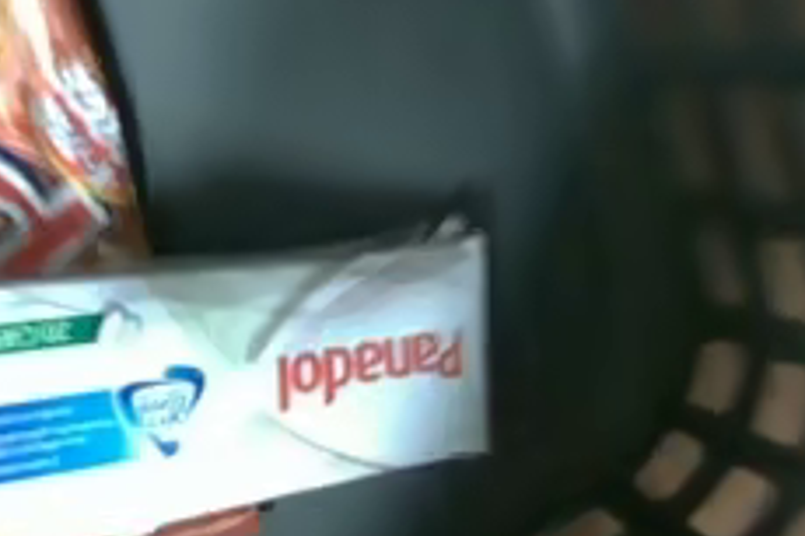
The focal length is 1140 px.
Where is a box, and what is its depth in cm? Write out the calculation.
Pixel: (92, 404)
Opposite edges: (162, 269), (188, 516)
Span in the image = √((188 − 162)² + (516 − 269)²) = 248 px
Physical span ≈ 4.7 cm
Depth = focal length × physical span ÷ span in the image = 1140 × 4.7 ÷ 248 = 21.6 cm
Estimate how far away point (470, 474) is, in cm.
27.3
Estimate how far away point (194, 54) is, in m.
0.250
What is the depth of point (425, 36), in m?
0.263
